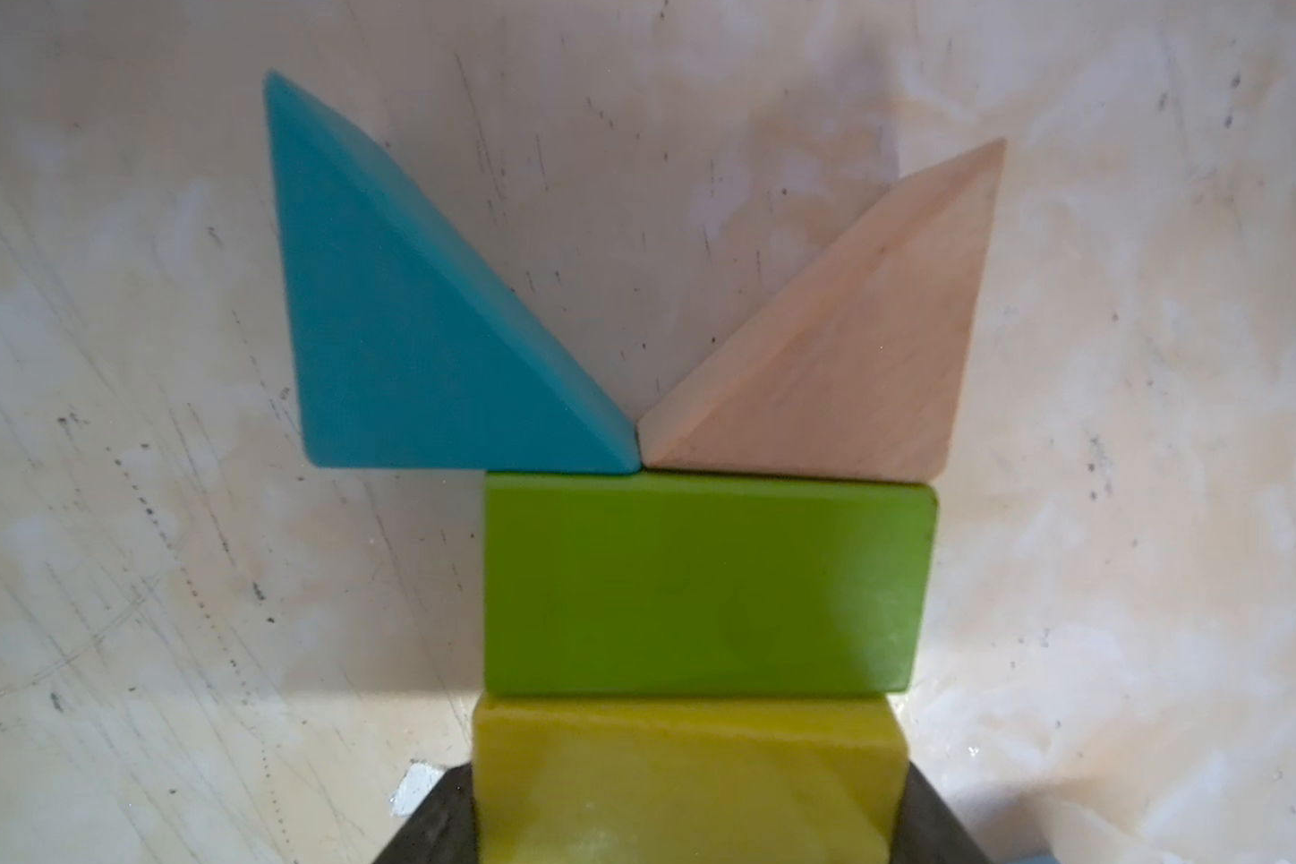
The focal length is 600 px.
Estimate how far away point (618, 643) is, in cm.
7.8
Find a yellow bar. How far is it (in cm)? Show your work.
Location: (686, 752)
Edge pixels: (477, 807), (897, 809)
Apparent span = √((897 − 477)² + (809 − 807)²) = 420 px
Physical span ≈ 5.7 cm
Distance = focal length × physical span ÷ apparent span = 600 × 5.7 ÷ 420 = 8.1 cm
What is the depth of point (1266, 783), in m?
0.14
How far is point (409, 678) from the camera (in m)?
0.11
